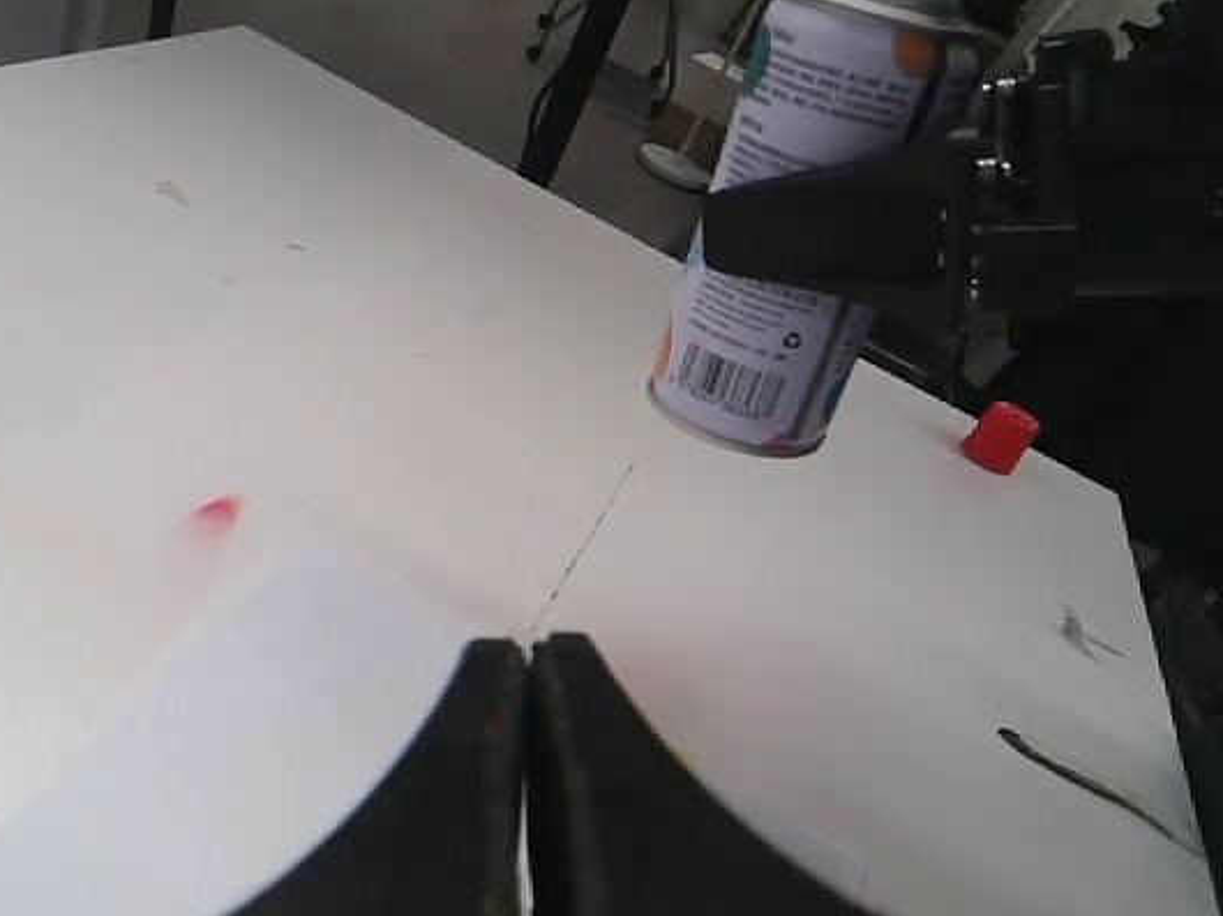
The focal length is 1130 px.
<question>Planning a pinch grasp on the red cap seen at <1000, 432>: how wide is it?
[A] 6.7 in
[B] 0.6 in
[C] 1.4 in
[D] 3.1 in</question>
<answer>[C] 1.4 in</answer>
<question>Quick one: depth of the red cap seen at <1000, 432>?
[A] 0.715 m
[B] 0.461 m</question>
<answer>[A] 0.715 m</answer>
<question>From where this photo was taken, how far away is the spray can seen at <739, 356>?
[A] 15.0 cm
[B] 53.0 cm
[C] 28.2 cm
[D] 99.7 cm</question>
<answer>[C] 28.2 cm</answer>
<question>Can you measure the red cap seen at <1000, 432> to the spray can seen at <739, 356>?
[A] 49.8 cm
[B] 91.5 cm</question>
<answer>[A] 49.8 cm</answer>
